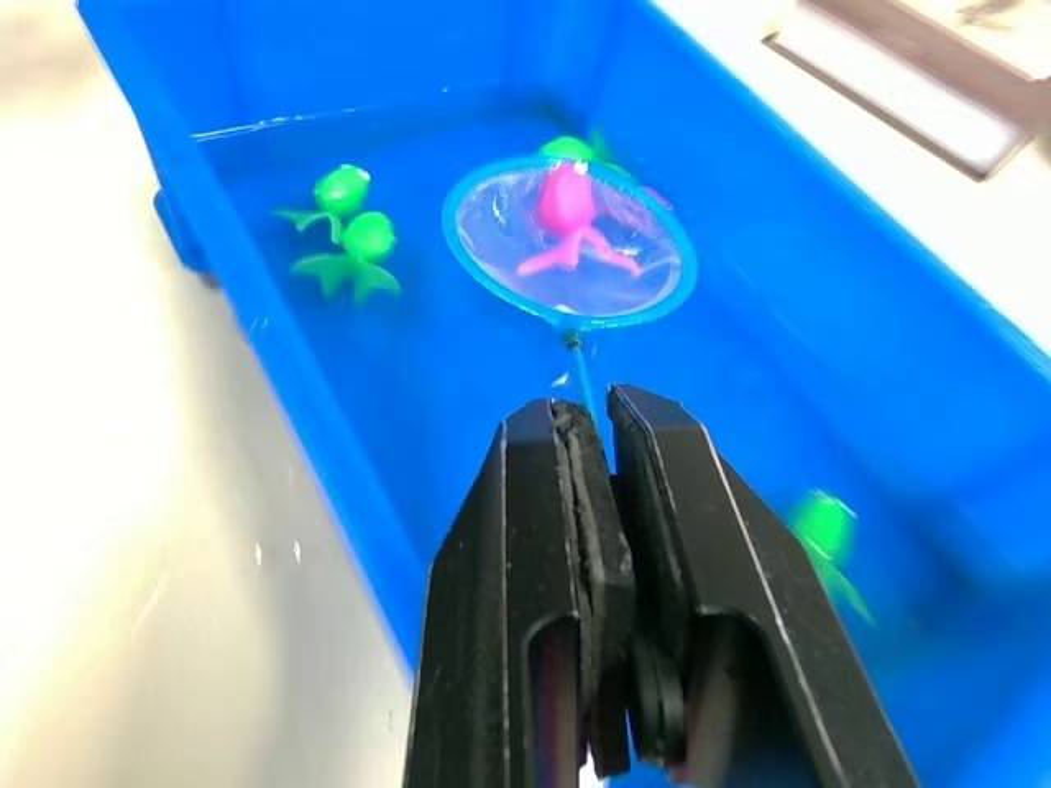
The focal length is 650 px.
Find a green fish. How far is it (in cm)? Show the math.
Position in the image: (370, 238)
Edges: (324, 295), (394, 241)
Size in the image = √((394 - 324)² + (295 - 241)²) = 88 px
Physical size ≈ 3.0 cm
Depth = focal length · physical size / size in the image = 650 · 3.0 / 88 = 22.2 cm
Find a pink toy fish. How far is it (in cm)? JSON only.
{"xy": [567, 212], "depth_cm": 20.7}
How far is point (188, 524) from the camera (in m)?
0.18
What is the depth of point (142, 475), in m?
0.19
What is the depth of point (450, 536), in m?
0.07
